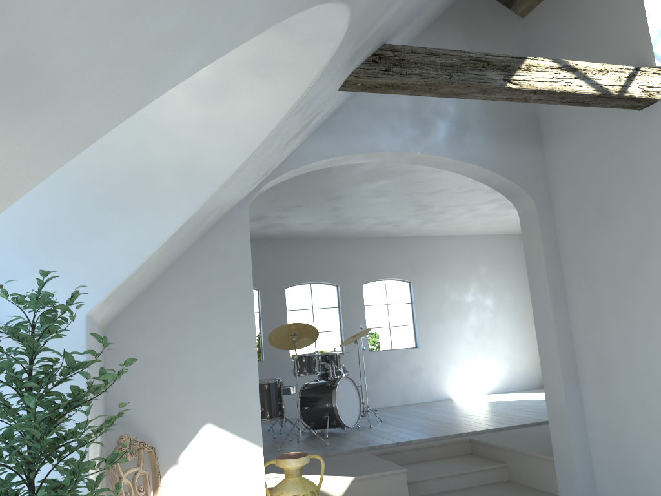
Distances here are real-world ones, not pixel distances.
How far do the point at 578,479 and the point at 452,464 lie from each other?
4.49 feet

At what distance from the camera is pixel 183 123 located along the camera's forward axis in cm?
259

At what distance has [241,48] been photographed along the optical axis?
2236 mm

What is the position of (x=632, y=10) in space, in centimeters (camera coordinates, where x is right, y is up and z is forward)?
(224, 177, 426)

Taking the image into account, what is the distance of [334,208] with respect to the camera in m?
7.88

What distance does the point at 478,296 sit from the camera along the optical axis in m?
10.7

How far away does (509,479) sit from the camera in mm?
5572

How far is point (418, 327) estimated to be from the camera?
1017 centimetres

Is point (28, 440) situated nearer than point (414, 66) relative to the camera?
Yes

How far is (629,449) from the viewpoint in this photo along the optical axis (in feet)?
14.4

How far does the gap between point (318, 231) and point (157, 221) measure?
6563 mm

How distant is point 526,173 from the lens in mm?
5124

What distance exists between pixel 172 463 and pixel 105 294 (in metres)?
1.58

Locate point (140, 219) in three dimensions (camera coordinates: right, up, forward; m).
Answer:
(-0.92, 0.14, 2.78)

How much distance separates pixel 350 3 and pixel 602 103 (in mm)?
2896

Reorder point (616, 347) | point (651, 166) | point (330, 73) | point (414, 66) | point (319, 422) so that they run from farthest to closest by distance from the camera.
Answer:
point (319, 422), point (616, 347), point (651, 166), point (414, 66), point (330, 73)

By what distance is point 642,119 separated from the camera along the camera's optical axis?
4196 mm

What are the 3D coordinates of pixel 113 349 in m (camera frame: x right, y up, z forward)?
(-1.44, -0.67, 3.81)

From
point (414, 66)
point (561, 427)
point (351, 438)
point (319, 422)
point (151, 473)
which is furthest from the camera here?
point (319, 422)

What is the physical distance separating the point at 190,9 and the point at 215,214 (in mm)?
2758

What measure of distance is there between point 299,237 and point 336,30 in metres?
7.59

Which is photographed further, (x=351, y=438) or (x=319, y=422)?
(x=319, y=422)

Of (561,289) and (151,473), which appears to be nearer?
(151,473)
